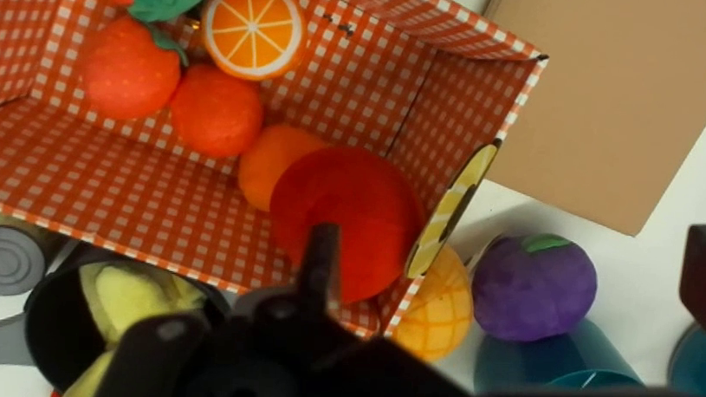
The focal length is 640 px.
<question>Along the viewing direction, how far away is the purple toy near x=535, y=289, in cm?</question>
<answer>39.9 centimetres</answer>
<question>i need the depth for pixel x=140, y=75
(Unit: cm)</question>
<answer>32.7 centimetres</answer>
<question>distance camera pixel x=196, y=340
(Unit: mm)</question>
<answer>109 millimetres</answer>
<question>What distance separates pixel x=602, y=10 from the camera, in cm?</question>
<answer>38.0 centimetres</answer>
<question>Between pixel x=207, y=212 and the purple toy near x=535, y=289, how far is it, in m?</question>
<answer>0.206 metres</answer>
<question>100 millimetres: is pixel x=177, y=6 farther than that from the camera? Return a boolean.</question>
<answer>true</answer>
